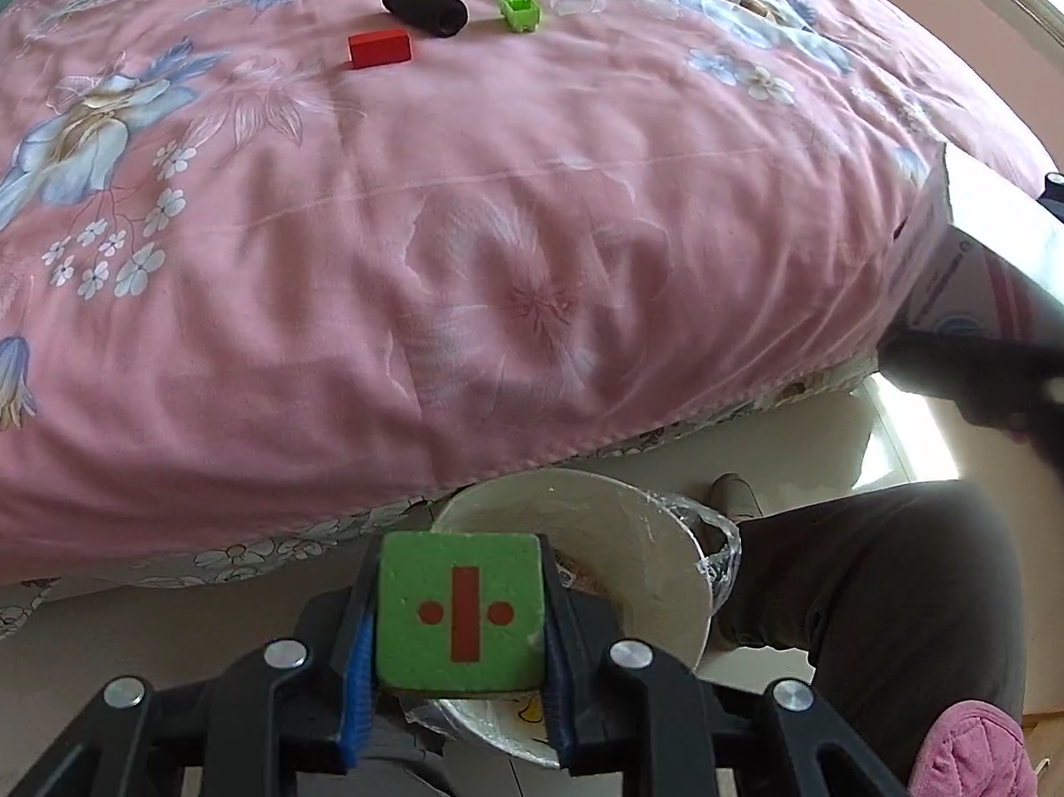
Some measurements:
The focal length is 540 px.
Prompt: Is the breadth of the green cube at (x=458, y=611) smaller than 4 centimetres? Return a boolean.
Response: True

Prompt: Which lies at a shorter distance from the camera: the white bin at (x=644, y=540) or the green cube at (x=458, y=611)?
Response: The green cube.

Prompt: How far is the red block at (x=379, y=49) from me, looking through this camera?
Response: Approximately 295 millimetres.

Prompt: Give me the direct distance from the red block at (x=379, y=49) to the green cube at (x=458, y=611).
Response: Approximately 349 millimetres.

